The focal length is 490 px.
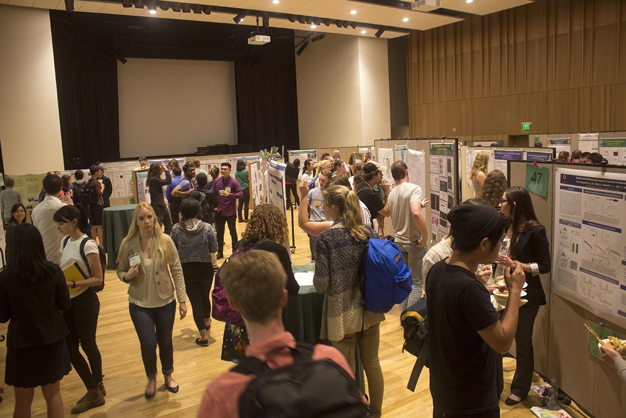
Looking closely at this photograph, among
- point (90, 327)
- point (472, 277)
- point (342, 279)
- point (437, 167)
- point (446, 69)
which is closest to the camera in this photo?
point (472, 277)

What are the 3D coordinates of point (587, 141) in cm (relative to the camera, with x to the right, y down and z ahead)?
(492, -120, 876)

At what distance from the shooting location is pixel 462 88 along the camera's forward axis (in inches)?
607

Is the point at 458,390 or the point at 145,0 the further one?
the point at 145,0

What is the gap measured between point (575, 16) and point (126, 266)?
12975mm

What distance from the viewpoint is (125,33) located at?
15.2 metres

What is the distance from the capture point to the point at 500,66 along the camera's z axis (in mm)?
14266

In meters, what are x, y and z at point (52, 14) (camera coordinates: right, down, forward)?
(-7.00, -5.23, 13.13)

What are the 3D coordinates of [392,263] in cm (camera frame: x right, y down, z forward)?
(47, 32, 290)

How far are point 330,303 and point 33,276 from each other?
1.76 meters

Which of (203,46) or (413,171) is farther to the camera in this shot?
(203,46)

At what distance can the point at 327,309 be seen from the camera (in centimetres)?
303

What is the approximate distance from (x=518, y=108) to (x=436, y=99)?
298 centimetres

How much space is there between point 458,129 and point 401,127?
259 centimetres

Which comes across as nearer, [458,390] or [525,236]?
[458,390]

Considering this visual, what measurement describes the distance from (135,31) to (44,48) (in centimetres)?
443

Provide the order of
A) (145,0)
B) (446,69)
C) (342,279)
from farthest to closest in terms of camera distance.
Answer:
1. (446,69)
2. (145,0)
3. (342,279)

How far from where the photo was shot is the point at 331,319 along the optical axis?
9.78 ft

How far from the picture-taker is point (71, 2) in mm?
9625

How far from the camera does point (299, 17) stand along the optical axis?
524 inches

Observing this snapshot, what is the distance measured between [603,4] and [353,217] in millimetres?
12113

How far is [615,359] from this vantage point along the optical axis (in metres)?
2.10

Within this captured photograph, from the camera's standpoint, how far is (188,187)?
25.4ft
